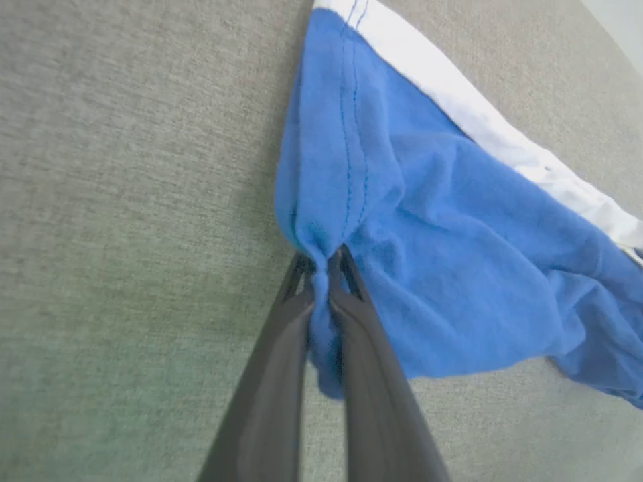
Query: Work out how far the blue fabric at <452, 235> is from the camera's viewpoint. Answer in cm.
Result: 15.6 centimetres from the camera.
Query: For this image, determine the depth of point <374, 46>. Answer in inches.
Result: Depth: 5.8 inches.
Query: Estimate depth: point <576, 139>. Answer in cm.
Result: Roughly 25.0 centimetres.
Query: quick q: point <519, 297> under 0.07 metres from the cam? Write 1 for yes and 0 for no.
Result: 0
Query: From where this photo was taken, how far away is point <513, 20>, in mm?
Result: 221 millimetres from the camera.
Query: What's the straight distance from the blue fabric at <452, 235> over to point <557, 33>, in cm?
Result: It comes to 22.5 centimetres.
